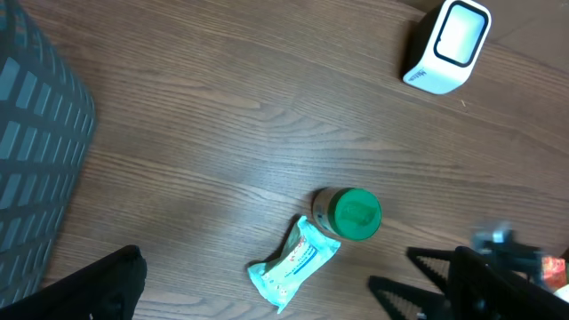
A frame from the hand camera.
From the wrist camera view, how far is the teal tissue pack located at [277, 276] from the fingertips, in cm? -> I estimate 31.1 cm.
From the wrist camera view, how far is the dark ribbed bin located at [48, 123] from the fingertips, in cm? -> I estimate 26.9 cm.
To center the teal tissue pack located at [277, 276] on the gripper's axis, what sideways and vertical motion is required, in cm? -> It's 1.1 cm left and 23.4 cm down in the gripper's frame.
